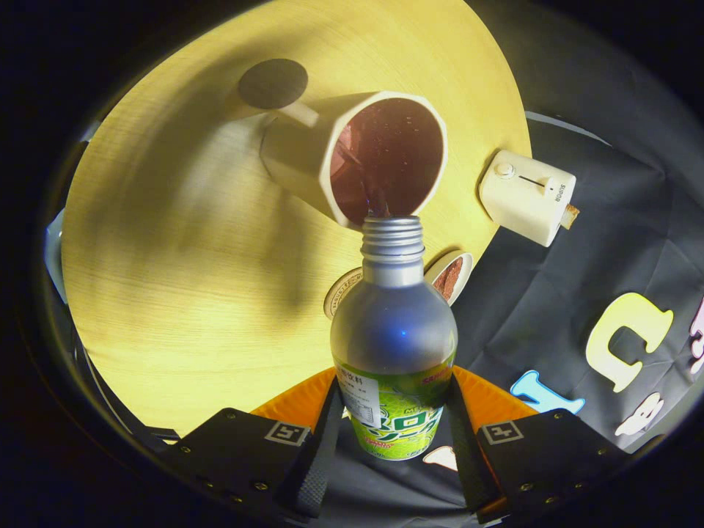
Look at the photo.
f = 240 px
With the surface at [336, 380] set to zero depth, the knob located at [505, 170] sits at 7.9 in.
With the surface at [437, 404] set to zero depth, the surface at [339, 260] sits at 8.2 in.
With the silver bottle located at [393, 323] set to zero depth, the surface at [268, 146] sits at 2.8 in.
With the surface at [274, 412] set to zero depth, the surface at [553, 141] sits at 18.1 in.
In camera coordinates, the surface at [263, 324] has a depth of 11.4 in.
